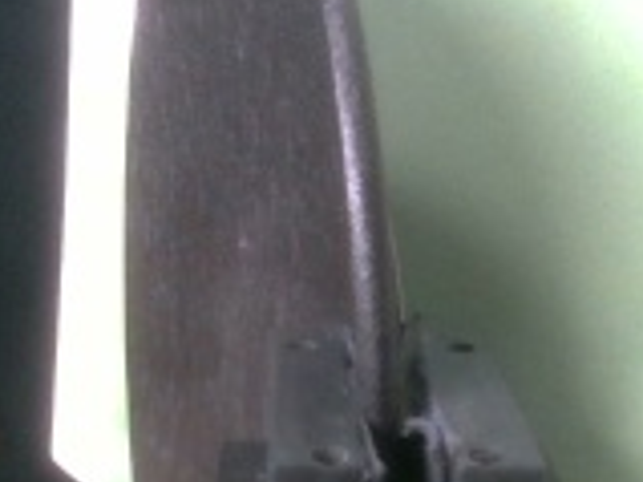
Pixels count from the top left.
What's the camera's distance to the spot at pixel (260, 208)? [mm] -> Roughly 162 millimeters from the viewpoint.
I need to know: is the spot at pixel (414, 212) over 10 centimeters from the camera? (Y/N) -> Y.
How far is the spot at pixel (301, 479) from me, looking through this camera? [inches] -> I'd estimate 3.0 inches.
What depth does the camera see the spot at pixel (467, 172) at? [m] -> 0.168 meters.
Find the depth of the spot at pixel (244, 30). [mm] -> 160 millimeters or so.
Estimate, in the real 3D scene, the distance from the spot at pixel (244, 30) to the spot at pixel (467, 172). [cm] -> approx 4.8 centimeters
